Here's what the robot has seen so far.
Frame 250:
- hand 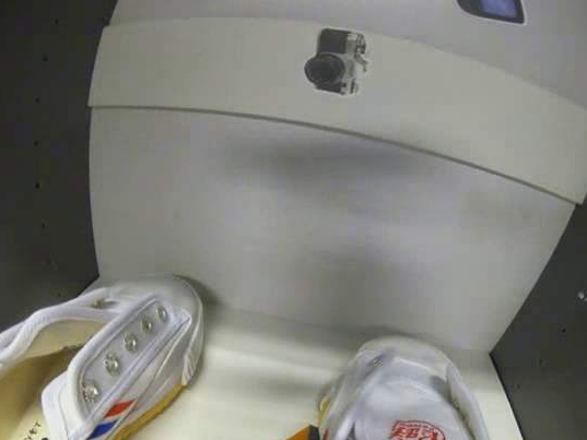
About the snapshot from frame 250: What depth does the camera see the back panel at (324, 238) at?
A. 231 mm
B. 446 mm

A

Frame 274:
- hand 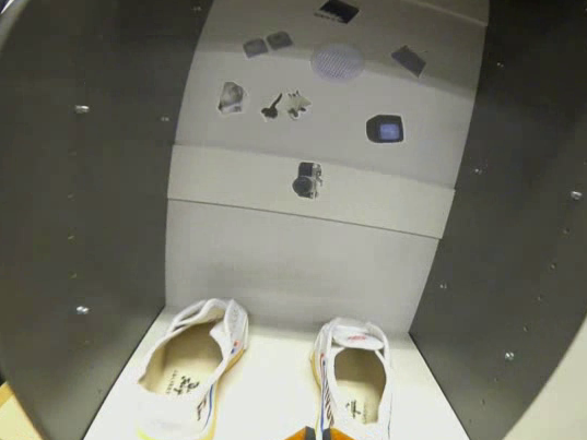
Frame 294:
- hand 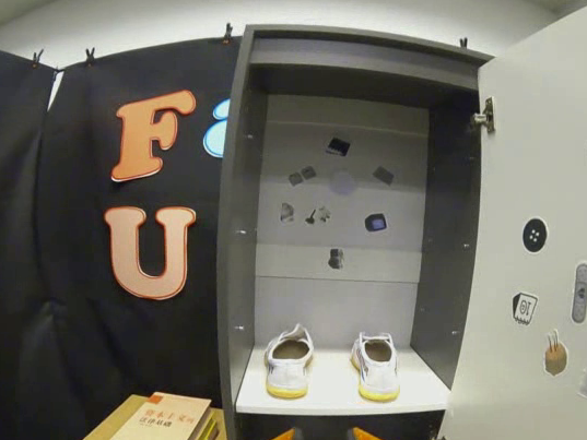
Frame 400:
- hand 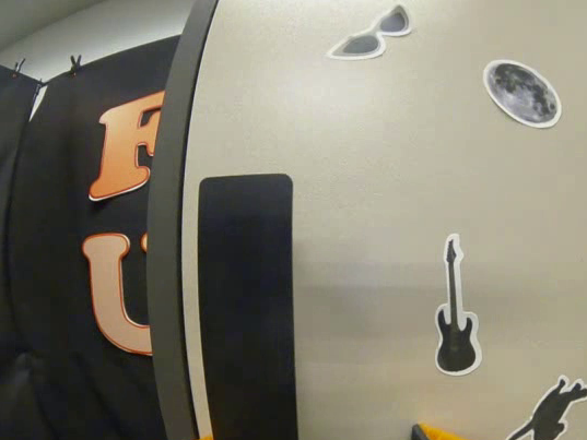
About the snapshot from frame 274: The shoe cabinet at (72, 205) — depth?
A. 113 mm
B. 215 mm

B

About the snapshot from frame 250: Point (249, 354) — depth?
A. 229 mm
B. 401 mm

A

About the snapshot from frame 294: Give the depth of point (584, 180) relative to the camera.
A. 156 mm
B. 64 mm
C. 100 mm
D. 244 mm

D

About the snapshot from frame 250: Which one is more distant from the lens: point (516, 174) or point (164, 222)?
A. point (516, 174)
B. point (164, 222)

B

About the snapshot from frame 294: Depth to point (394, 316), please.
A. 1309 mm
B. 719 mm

B

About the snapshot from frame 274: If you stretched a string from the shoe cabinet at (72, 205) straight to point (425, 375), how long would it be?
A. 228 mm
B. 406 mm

B

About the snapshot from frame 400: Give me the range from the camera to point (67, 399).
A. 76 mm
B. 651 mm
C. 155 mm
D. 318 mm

B

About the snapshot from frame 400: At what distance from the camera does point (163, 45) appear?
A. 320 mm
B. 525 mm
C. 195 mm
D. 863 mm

D

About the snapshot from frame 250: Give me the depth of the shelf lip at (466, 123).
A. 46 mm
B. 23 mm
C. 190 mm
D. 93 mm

C

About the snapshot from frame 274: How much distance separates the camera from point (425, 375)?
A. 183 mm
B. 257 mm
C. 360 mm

C

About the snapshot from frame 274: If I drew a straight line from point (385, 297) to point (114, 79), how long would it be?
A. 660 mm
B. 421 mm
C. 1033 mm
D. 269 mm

B

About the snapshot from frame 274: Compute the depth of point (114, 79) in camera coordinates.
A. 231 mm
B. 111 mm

A

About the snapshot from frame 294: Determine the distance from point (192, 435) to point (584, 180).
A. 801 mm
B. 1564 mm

A

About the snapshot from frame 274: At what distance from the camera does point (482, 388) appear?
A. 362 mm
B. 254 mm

B

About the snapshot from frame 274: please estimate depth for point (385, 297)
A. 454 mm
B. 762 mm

A

